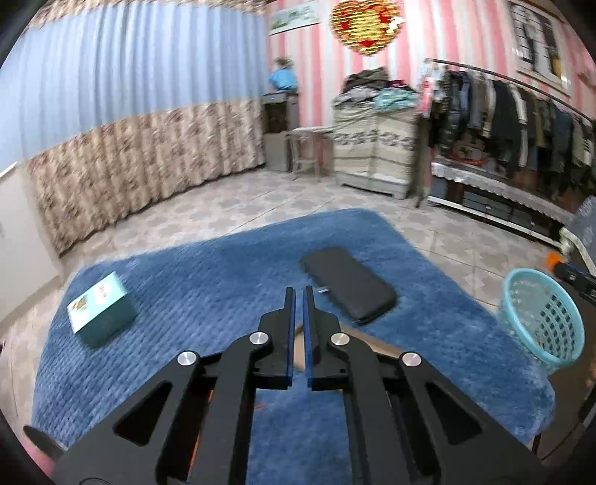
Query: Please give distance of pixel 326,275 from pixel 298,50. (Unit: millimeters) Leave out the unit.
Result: 3060
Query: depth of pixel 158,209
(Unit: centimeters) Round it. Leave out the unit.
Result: 197
